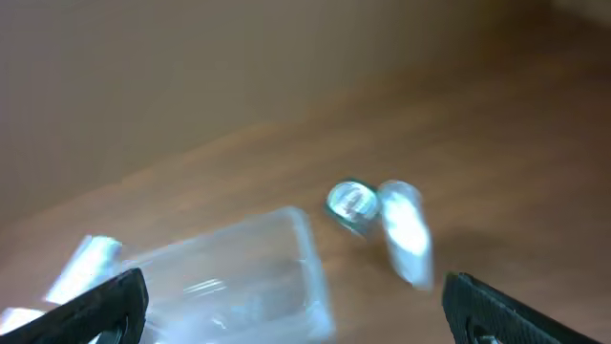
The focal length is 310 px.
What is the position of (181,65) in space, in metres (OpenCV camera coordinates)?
(-0.218, -0.191, 0.557)

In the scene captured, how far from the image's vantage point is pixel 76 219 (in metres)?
0.672

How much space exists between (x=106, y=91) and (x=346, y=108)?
45.0 centimetres

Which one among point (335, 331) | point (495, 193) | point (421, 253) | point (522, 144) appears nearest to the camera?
point (421, 253)

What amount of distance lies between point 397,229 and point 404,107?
326 mm

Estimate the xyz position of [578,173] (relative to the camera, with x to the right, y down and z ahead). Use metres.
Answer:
(0.340, 0.003, 0.378)

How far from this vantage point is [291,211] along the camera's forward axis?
487 mm

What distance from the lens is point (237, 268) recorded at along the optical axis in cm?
45.0

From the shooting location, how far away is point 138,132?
63.7 centimetres

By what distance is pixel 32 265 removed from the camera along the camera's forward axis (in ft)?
2.028

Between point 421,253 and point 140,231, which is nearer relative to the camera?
point 421,253

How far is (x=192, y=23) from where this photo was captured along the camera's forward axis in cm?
51.1

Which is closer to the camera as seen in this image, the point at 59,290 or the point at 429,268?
the point at 429,268

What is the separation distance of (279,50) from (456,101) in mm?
327

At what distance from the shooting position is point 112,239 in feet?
1.934

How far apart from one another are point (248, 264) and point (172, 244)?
0.536 ft

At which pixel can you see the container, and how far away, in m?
(230, 278), 0.443 m

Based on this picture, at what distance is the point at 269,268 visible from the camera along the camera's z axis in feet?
1.422
